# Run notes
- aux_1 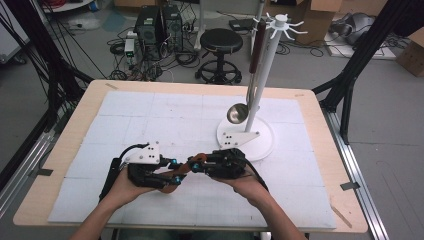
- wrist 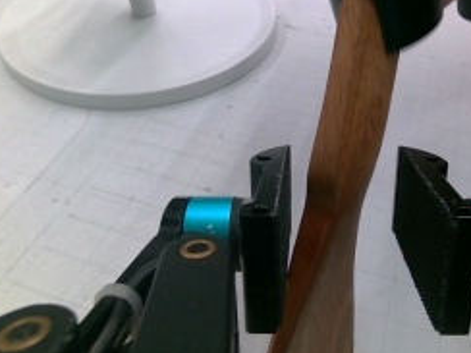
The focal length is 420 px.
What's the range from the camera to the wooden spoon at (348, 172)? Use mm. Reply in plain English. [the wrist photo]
The depth is 75 mm.
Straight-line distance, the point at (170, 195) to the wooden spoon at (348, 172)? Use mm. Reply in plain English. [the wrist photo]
I'd say 172 mm.
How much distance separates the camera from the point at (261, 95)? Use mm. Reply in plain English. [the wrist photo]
Its depth is about 288 mm.
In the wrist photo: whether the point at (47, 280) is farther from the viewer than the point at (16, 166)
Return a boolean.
false
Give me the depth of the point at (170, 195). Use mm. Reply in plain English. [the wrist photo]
I'd estimate 238 mm.
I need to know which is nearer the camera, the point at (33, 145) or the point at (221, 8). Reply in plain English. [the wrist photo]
The point at (33, 145) sits closer.
